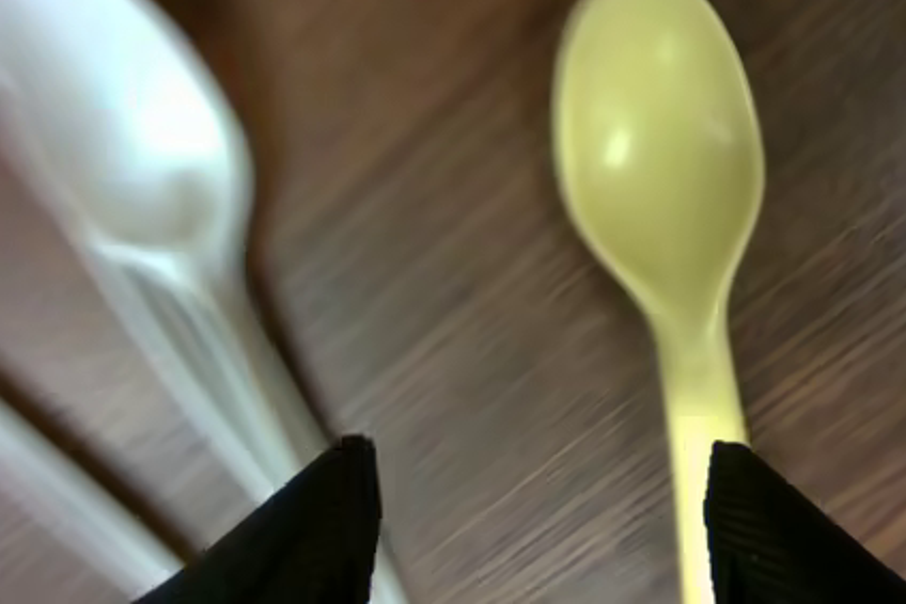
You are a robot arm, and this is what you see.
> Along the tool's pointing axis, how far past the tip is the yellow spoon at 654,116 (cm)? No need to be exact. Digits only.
4
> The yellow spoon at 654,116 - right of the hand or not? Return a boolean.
true
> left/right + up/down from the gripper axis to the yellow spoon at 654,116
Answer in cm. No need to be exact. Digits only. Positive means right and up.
(2, 4)
